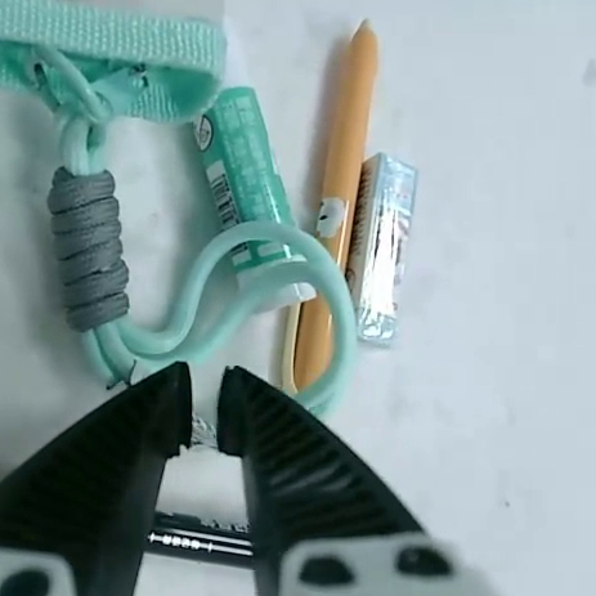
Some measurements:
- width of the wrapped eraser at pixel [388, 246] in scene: 1.6 cm
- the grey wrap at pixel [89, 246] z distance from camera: 12.7 cm
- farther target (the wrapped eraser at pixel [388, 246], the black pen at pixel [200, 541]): the wrapped eraser
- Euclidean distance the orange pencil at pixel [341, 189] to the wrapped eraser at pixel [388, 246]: 2.2 cm
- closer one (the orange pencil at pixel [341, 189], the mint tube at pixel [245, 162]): the mint tube
